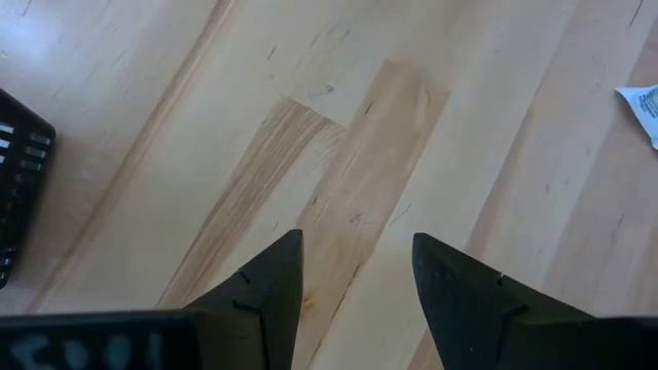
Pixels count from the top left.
Operator check: the black basket at [26, 132] left or right of TCP? Left
how far is the narrow pale white-green strip packet at [641, 97] off the gripper centerline, left or right? Right by 17 centimeters
Find how much the narrow pale white-green strip packet at [641, 97] is above or below the end effector axis, per the wrist camera. Up by 4 centimeters
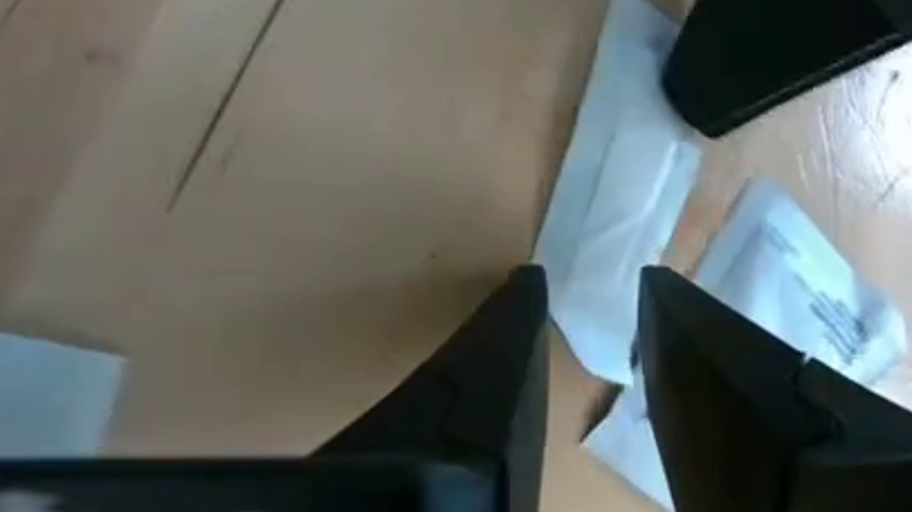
Find how much the white packet at [630, 162] is above or below the end effector axis, per the wrist camera. Up by 2 centimeters
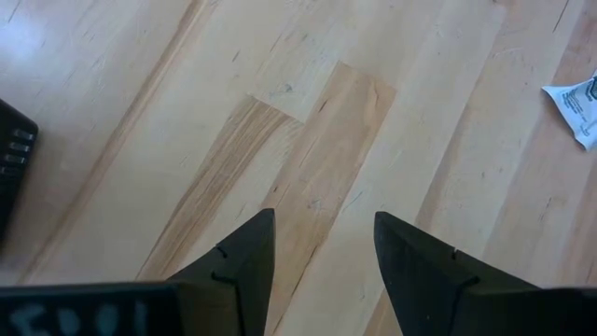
Find how much the narrow pale white-green strip packet at [575, 98] is above or below the end effector axis, per the wrist camera. Up by 3 centimeters
